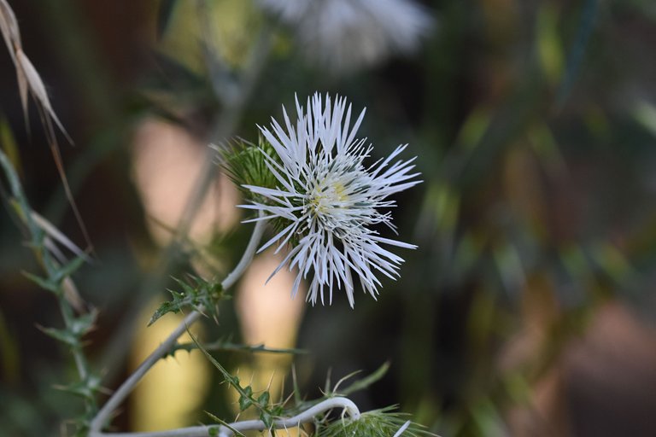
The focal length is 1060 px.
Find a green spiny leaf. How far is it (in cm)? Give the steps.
Location: (191, 298)
Edge pixels: (148, 323), (222, 288)
Span in pixels = sqrt((222 - 148)**2 + (323 - 288)**2) = 82 px
Physical span ~ 1.6 cm
Depth = focal length * physical span / span in pixels = 1060 * 1.6 / 82 = 20.7 cm
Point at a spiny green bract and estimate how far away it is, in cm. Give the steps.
Location: (253, 172)
Edge pixels: (235, 140), (292, 245)
Span in pixels = sqrt((292 - 235)**2 + (245 - 140)**2) = 119 px
Physical span ~ 2.3 cm
Depth = focal length * physical span / span in pixels = 1060 * 2.3 / 119 = 20.5 cm
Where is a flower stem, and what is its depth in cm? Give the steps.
Location: (172, 337)
Edge pixels: (90, 434), (264, 223)
Span in pixels = sqrt((264 - 90)**2 + (434 - 223)**2) = 273 px
Physical span ~ 5.5 cm
Depth = focal length * physical span / span in pixels = 1060 * 5.5 / 273 = 21.4 cm
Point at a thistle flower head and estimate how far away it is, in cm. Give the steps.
Location: (330, 199)
Edge pixels: (307, 100), (352, 305)
Span in pixels = sqrt((352 - 307)**2 + (305 - 100)**2) = 210 px
Physical span ~ 3.9 cm
Depth = focal length * physical span / span in pixels = 1060 * 3.9 / 210 = 19.7 cm
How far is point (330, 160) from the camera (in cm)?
20.1
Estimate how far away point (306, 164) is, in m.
0.197
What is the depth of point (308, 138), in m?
0.195
